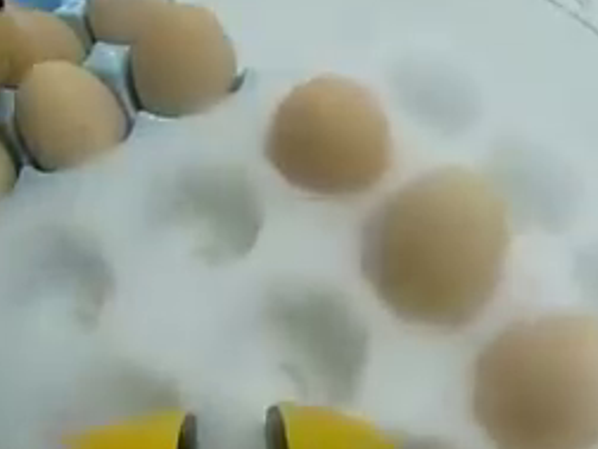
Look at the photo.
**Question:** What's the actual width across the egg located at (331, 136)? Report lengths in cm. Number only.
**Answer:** 4.0

